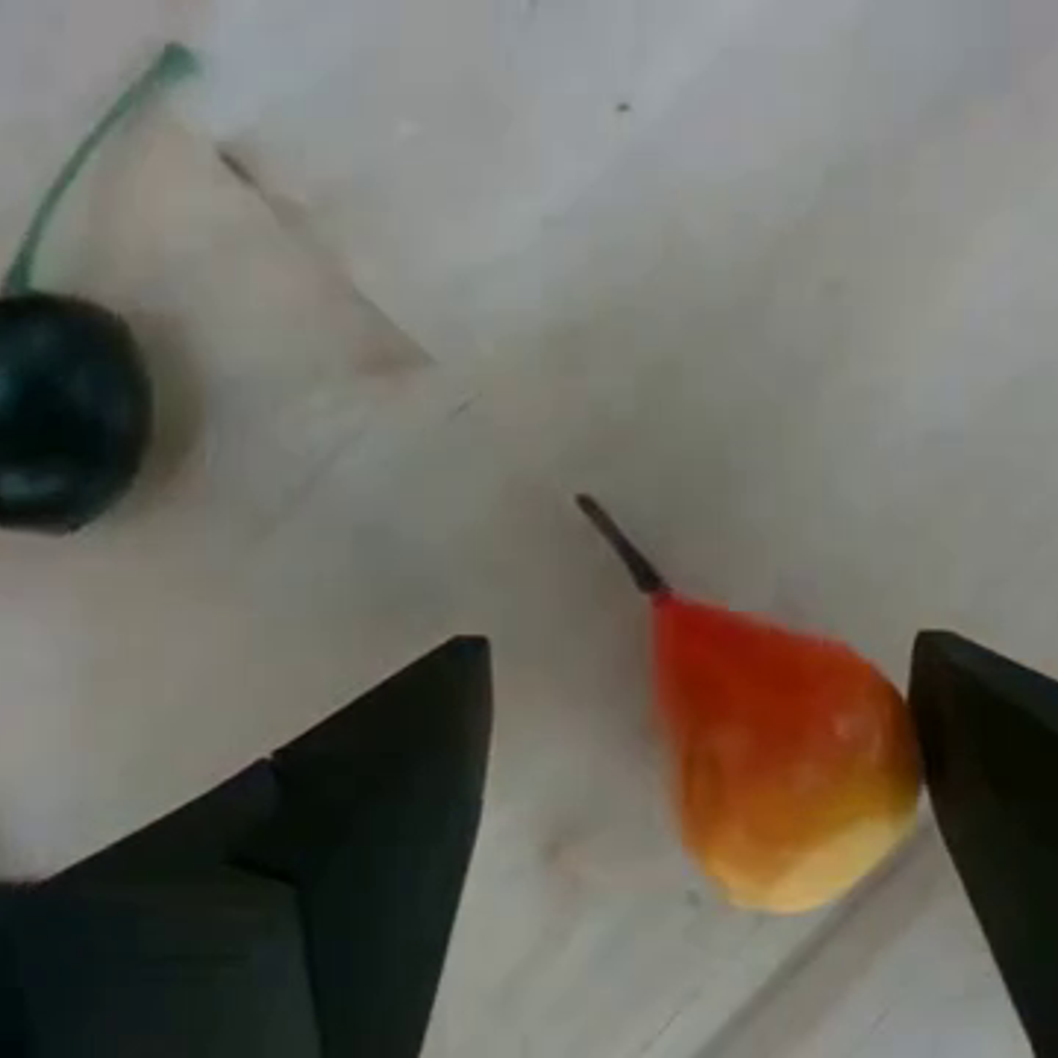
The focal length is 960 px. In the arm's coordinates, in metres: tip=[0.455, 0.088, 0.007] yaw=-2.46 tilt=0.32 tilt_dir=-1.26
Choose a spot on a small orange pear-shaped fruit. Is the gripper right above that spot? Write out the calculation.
Small orange pear-shaped fruit: at (789, 733)
Going straight down, the gripper lands at: (721, 687)
Offset right in the picture ≈ 0.005 m
Offset up in the picture ≈ -0.002 m
Picture right, in the arm's axes = (cos(yaw), sin(yaw)) = (cos(-2.46), sin(-2.46)) = (-0.777, -0.630)
Picture up, in the arm's axes = (-sin(yaw), cos(yaw)) = (0.630, -0.777)
Move = offset right × picture right + offset up × picture up = 0.005 × (-0.777, -0.630) + (-0.002) × (0.630, -0.777) = (-0.005, -0.002) m
Target = tip + move = (0.455, 0.088) + (-0.005, -0.002) = (0.450, 0.086) m
Length of the move = √((-0.005)² + (-0.002)²) = 0.005 m
Lined up (within 0.02 m)? 0.005 < 0.02, so yes
